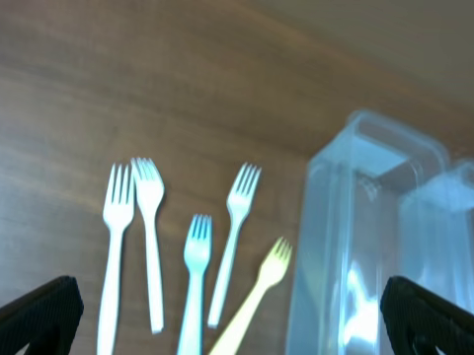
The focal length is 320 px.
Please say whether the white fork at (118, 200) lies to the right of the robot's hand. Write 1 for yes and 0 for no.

0

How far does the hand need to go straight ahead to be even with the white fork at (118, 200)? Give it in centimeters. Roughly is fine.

about 20 centimeters

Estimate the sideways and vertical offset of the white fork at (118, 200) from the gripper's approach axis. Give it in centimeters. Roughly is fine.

left: 11 centimeters, then down: 8 centimeters

